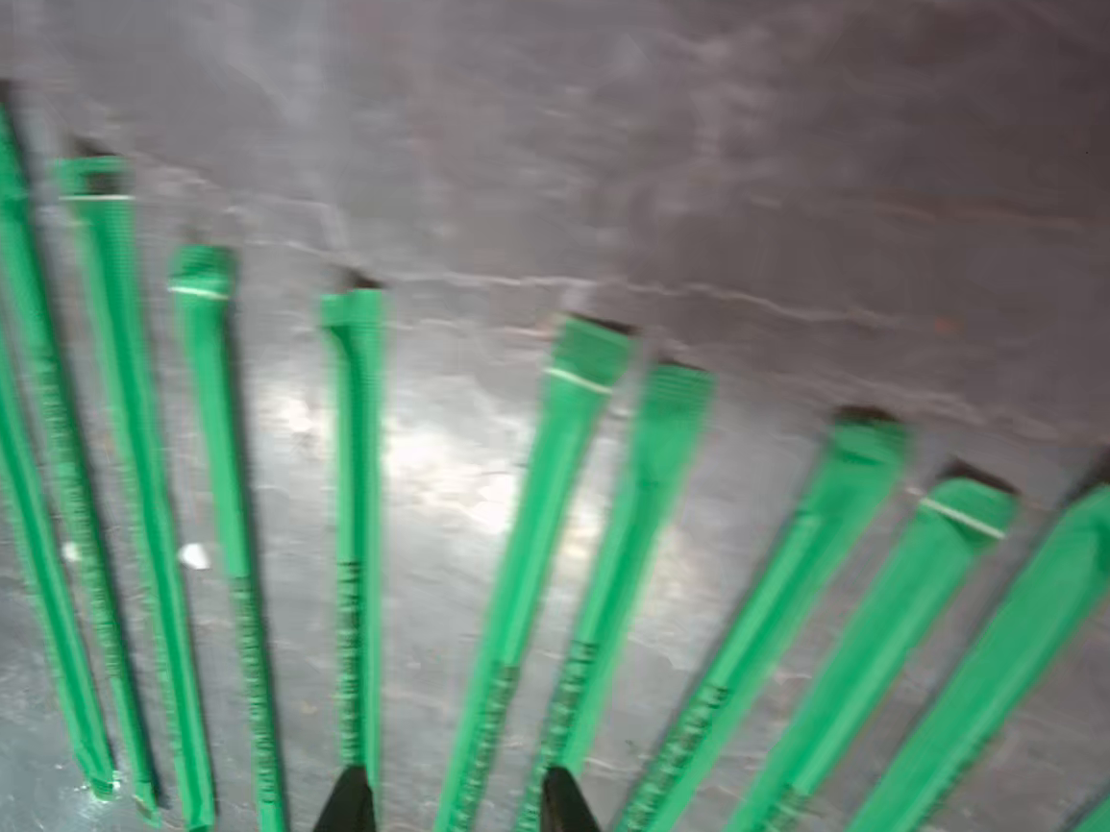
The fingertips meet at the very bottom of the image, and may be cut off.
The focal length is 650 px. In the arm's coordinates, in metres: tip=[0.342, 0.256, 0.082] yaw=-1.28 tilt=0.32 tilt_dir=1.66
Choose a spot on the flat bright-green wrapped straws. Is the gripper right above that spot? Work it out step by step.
Flat bright-green wrapped straws: pixel (355, 528)
Spot straight below the gripper: (555, 553)
Error right in the image ~ -0.052 m
Error up in the image ~ -0.001 m
Image right, in the arm's axes = (cos(yaw), sin(yaw)) = (cos(-1.28), sin(-1.28)) = (0.287, -0.958)
Image up, in the arm's axes = (-sin(yaw), cos(yaw)) = (0.958, 0.287)
Move = error right * image right + error up * image up = -0.052 * (0.287, -0.958) + (-0.001) * (0.958, 0.287) = (-0.016, 0.050) m
New position = tip + move = (0.342, 0.256) + (-0.016, 0.050) = (0.326, 0.306) m
Distance to move = sqrt((-0.016)**2 + 0.050**2) = 0.052 m
Lined up (within 0.02 m)? 0.052 >= 0.02, so no
